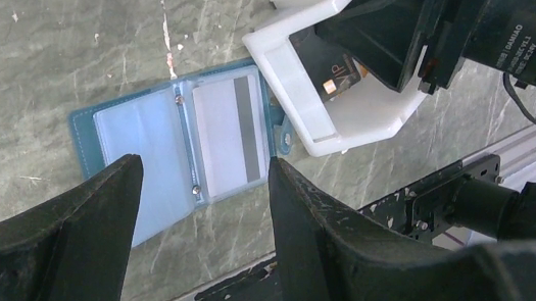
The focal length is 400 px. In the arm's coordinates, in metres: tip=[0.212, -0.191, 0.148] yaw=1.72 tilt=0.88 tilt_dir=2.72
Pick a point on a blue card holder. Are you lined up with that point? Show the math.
Blue card holder: pixel (199, 129)
Going straight down, the gripper lands at: (119, 121)
Gap right in the picture: about 0.062 m
Gap up in the picture: about -0.012 m
Picture right, in the arm's axes = (cos(yaw), sin(yaw)) = (cos(1.72), sin(1.72)) = (-0.149, 0.989)
Picture up, in the arm's axes = (-sin(yaw), cos(yaw)) = (-0.989, -0.149)
Move = gap right * picture right + gap up * picture up = 0.062 * (-0.149, 0.989) + (-0.012) * (-0.989, -0.149) = (0.003, 0.063) m
New position = tip + move = (0.212, -0.191) + (0.003, 0.063) = (0.215, -0.128) m
Distance to move = sqrt(0.003^2 + 0.063^2) = 0.063 m
Lined up (within 0.02 m)? 0.063 >= 0.02, so no
